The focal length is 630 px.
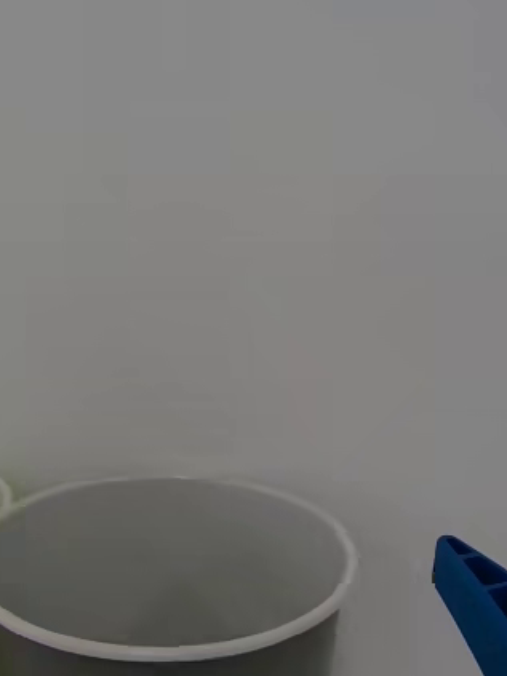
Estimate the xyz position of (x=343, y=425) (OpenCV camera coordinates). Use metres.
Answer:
(0.060, 0.060, 0.426)

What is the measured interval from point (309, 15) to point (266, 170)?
9.3cm

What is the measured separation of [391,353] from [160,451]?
0.558 feet

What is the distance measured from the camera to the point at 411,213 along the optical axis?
0.403 meters

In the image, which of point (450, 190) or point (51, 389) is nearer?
point (450, 190)

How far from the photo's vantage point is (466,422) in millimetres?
420

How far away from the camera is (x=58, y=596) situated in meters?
0.381

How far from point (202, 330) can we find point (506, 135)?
0.219 metres

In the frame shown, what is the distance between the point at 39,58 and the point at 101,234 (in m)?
0.118

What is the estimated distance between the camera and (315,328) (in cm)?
41.8

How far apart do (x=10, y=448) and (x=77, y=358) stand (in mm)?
87

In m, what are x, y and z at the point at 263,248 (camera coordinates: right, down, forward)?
(0.006, -0.057, 0.413)

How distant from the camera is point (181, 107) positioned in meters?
0.405

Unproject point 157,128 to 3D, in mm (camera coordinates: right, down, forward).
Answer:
(-62, -133, 407)

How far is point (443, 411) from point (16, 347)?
0.965 feet

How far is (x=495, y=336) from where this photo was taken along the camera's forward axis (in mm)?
411

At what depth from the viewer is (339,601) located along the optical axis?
0.941 feet

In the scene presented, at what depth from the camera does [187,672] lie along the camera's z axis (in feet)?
0.788

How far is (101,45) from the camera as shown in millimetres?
403

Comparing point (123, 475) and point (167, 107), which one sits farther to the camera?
point (123, 475)

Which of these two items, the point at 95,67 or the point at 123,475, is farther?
the point at 123,475
